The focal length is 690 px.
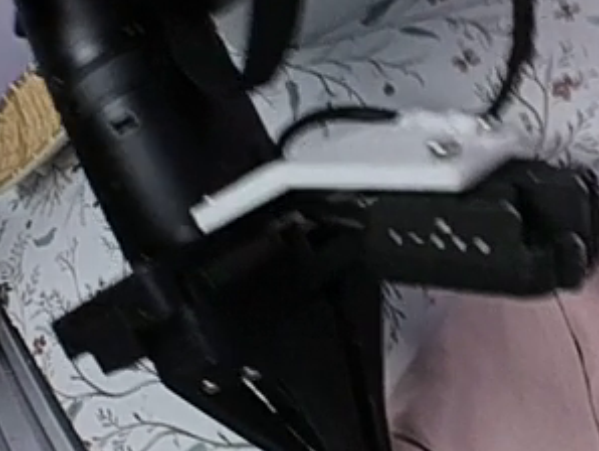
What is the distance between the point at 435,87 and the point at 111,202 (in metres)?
0.184

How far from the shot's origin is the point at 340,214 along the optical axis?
0.178m

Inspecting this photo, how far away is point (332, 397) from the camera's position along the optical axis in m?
0.189

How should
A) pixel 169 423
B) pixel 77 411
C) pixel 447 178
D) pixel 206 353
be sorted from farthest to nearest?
1. pixel 77 411
2. pixel 169 423
3. pixel 206 353
4. pixel 447 178

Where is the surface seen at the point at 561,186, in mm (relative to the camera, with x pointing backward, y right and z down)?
(-133, 54, -8)

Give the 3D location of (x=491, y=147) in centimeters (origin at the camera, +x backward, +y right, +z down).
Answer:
(-14.8, 4.3, -1.7)

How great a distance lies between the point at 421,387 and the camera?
0.231m

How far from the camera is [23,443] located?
0.368m

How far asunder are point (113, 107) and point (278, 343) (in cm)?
7.8

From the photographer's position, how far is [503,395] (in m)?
0.211

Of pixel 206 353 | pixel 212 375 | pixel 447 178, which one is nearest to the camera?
pixel 447 178

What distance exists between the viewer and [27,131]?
0.550 metres

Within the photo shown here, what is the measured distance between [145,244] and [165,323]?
0.113 feet

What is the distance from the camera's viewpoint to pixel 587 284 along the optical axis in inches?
8.11

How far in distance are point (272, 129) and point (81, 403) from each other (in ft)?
0.597

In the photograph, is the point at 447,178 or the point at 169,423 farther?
the point at 169,423

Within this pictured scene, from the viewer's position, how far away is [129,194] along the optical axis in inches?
7.33

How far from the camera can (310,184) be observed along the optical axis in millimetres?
152

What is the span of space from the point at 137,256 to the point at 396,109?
17.5 cm

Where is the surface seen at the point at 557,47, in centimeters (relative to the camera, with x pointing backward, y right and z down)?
(-28.9, 11.6, -8.2)

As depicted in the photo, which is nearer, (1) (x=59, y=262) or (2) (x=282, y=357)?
(2) (x=282, y=357)

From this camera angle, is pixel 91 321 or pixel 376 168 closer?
pixel 376 168

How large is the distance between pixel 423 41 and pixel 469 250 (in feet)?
0.754
